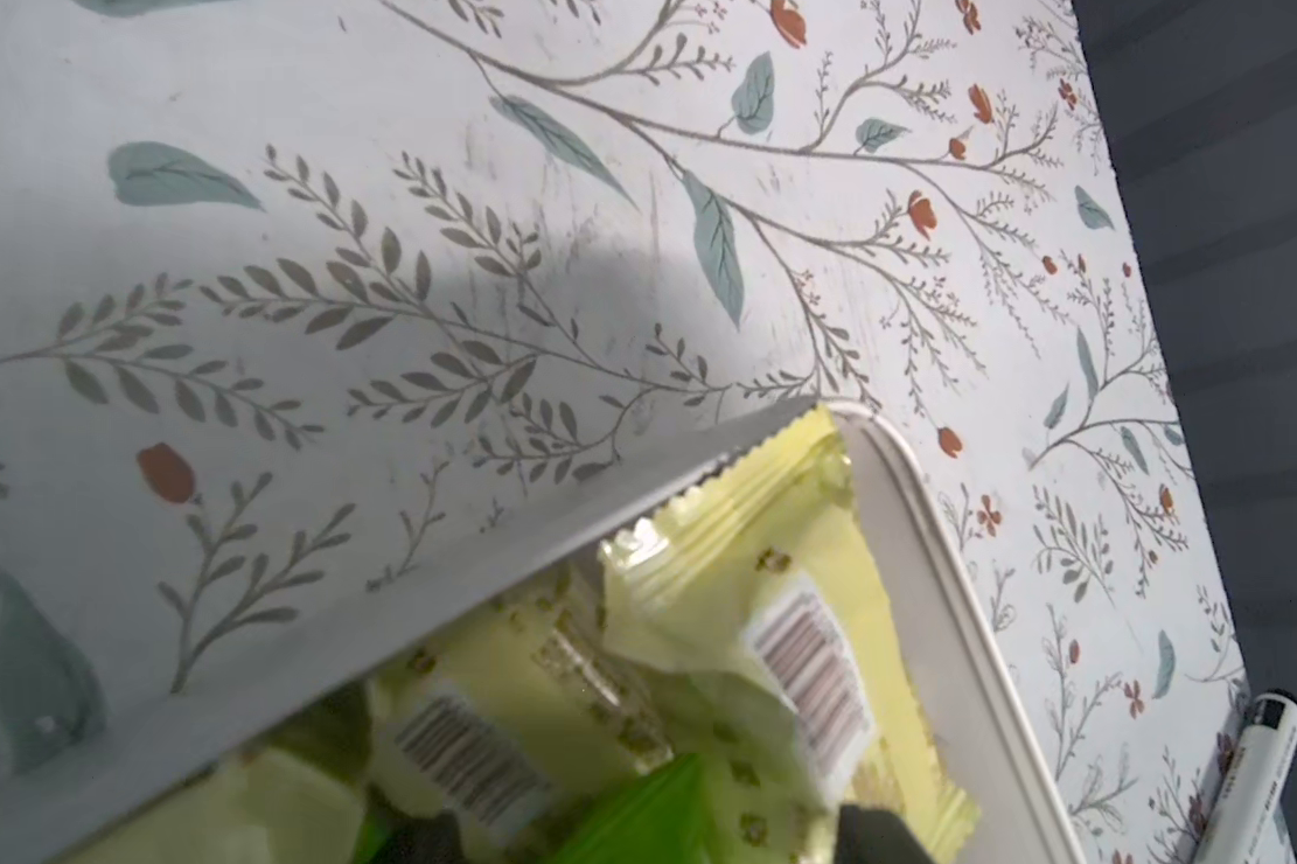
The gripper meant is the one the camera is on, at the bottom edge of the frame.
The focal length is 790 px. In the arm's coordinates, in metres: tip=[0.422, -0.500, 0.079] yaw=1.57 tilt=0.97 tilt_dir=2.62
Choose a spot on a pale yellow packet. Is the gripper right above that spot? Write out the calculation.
Pale yellow packet: pixel (751, 624)
Going straight down, the gripper lands at: (551, 829)
Gap right in the picture: about 0.013 m
Gap up in the picture: about 0.025 m
Picture right, in the arm's axes = (cos(yaw), sin(yaw)) = (cos(1.57), sin(1.57)) = (0.001, 1.000)
Picture up, in the arm's axes = (-sin(yaw), cos(yaw)) = (-1.000, 0.001)
Move = gap right * picture right + gap up * picture up = 0.013 * (0.001, 1.000) + 0.025 * (-1.000, 0.001) = (-0.025, 0.013) m
Target = tip + move = (0.422, -0.500) + (-0.025, 0.013) = (0.397, -0.487) m
Length of the move = sqrt((-0.025)^2 + 0.013^2) = 0.028 m
Lined up (within 0.02 m)? 0.028 >= 0.02, so no
